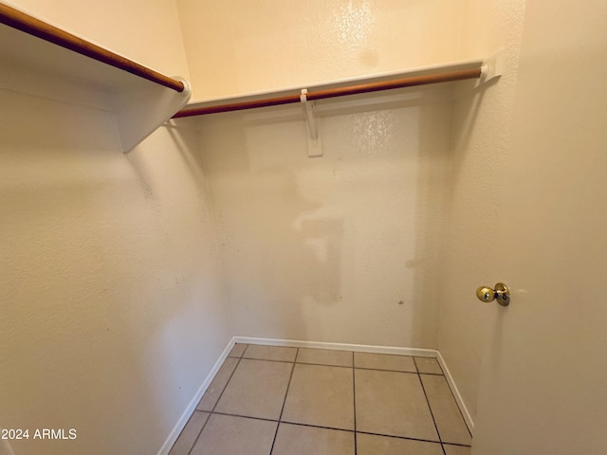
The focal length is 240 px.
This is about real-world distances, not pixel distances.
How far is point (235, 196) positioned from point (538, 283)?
1.42m

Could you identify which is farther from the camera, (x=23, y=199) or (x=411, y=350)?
(x=411, y=350)

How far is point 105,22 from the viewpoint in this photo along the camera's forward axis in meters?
0.88

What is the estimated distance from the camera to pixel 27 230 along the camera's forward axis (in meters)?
0.67

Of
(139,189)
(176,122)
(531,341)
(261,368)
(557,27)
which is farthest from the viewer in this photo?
(261,368)

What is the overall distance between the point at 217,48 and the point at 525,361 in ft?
6.00

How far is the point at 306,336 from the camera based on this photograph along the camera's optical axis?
5.61 feet

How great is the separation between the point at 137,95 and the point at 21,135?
1.20 ft

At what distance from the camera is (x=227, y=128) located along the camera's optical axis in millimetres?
1431

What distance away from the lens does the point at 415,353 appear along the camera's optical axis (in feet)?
5.21

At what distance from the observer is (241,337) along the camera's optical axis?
182 centimetres

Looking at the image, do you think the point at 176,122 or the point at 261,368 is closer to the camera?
the point at 176,122

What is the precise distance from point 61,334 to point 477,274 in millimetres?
1558

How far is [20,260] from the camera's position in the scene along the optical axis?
65 centimetres

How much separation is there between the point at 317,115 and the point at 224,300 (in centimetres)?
138

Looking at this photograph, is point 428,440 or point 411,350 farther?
point 411,350

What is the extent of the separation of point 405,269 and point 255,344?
1219 mm

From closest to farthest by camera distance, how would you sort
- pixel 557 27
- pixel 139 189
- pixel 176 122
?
1. pixel 557 27
2. pixel 139 189
3. pixel 176 122

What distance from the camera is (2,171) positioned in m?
0.61

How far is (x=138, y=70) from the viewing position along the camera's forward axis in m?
0.68

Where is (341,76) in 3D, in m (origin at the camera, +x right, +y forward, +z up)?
(0.20, 1.24, 0.79)

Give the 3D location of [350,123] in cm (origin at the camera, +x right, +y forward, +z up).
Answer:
(26, 130, 57)

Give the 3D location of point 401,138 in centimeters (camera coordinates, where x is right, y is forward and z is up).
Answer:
(53, 127, 48)
